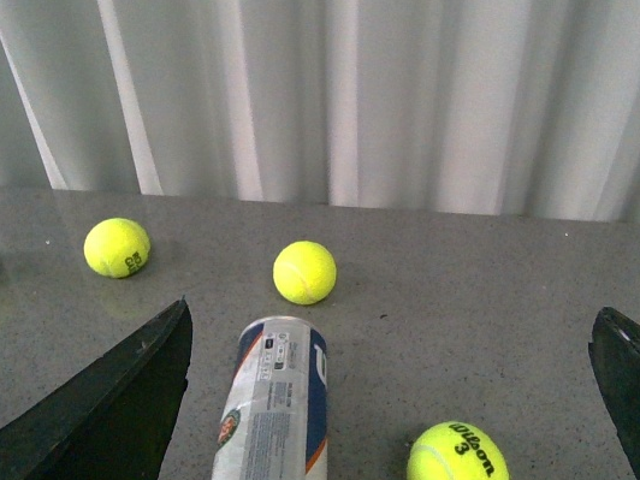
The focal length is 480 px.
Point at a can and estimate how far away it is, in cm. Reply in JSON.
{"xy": [273, 433], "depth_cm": 30.6}
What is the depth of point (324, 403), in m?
0.352
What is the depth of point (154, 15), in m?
0.602
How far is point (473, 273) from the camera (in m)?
0.581
